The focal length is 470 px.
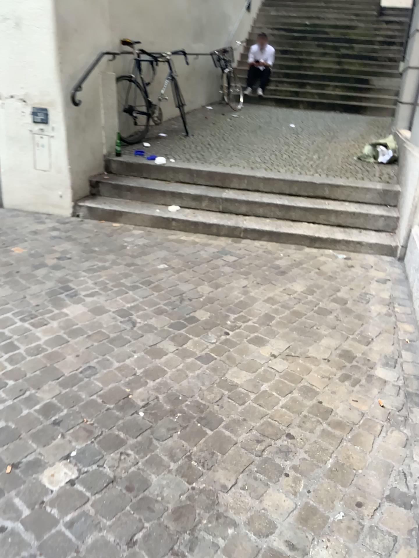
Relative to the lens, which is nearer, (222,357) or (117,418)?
(117,418)

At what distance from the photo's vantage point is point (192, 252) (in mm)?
3365

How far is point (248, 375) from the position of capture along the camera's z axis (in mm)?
2082

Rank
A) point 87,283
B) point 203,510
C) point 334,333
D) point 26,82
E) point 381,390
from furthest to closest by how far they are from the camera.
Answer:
point 26,82
point 87,283
point 334,333
point 381,390
point 203,510

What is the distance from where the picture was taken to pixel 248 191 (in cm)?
413

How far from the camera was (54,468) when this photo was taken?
60.6 inches

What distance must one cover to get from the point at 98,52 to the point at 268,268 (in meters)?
2.59

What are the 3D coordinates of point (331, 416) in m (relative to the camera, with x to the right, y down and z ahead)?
(0.49, 0.57, 1.85)

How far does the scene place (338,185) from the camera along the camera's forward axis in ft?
13.1

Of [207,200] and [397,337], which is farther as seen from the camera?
[207,200]

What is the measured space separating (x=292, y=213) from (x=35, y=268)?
2112 mm

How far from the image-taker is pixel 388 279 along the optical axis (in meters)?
3.16

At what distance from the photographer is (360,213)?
386cm

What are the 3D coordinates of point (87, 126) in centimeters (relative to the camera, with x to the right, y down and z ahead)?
(-108, -130, 412)

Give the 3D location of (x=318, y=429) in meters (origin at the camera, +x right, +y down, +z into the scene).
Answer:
(0.42, 0.60, 1.77)

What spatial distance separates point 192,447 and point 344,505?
1.76 ft

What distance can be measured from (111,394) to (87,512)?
55cm

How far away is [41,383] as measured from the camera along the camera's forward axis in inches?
76.3

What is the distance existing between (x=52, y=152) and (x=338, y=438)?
10.7ft

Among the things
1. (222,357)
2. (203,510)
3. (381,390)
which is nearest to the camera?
(203,510)

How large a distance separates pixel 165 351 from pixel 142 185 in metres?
2.37

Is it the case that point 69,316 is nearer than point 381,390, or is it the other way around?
point 381,390

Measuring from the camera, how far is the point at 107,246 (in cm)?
341
